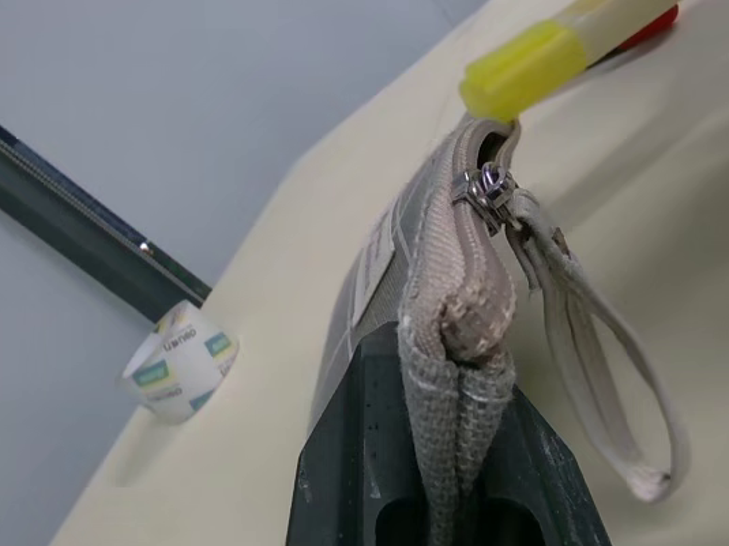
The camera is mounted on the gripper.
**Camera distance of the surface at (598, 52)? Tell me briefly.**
The depth of the surface at (598, 52) is 16.1 cm.

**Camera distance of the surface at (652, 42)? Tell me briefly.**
The depth of the surface at (652, 42) is 30.5 cm.

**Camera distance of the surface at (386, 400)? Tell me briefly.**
The depth of the surface at (386, 400) is 6.9 cm.

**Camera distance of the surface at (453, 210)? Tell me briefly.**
The depth of the surface at (453, 210) is 8.6 cm.

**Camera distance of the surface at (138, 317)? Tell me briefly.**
The depth of the surface at (138, 317) is 96.2 cm.

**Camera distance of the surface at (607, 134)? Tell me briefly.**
The depth of the surface at (607, 134) is 27.0 cm.

